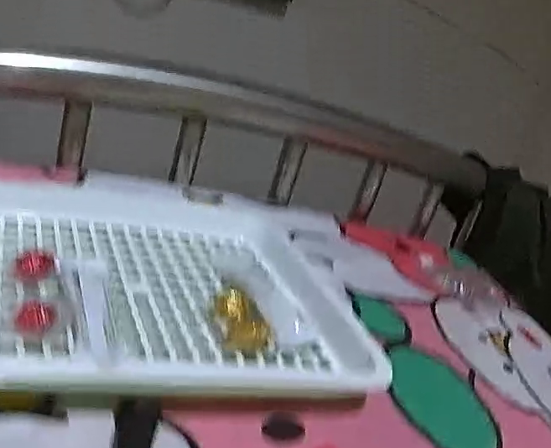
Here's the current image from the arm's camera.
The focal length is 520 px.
- Give me the depth of the spot at (288,333). (Unit: centimetres) Reply in plain English.
- Approximately 36.2 cm.
- Who's farther from the camera here, the spot at (171,297) or the spot at (454,82)? Reply in plain English.
- My answer is the spot at (454,82).
- what's the real distance the spot at (98,57) to the spot at (463,428)
(Unit: centimetres) Reply in plain English.
- About 50.7 cm apart.
- Figure out whether the spot at (126,199) or the spot at (98,57) is nearer the camera. Reply in plain English.
- The spot at (126,199) is the nearer one.
- Estimate the distance between the camera and the spot at (478,175). (Unit: centimetres) Reply in plain English.
- I'd say 84.0 cm.
- Range to the spot at (463,428), in centimetres? Reply in plain English.
- It's roughly 38.1 cm from the lens.
